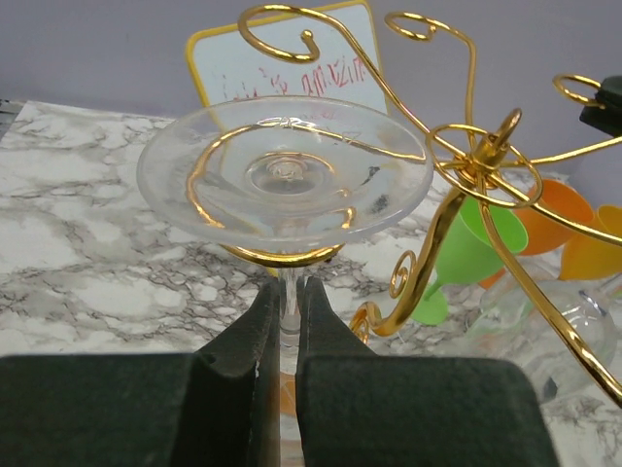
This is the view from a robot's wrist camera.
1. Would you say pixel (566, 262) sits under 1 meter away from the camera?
yes
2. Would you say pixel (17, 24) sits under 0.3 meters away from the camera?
no
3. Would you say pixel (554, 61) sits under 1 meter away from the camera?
yes
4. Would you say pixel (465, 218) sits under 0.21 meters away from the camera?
no
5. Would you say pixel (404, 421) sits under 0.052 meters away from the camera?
yes
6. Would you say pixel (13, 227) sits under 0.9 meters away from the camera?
yes
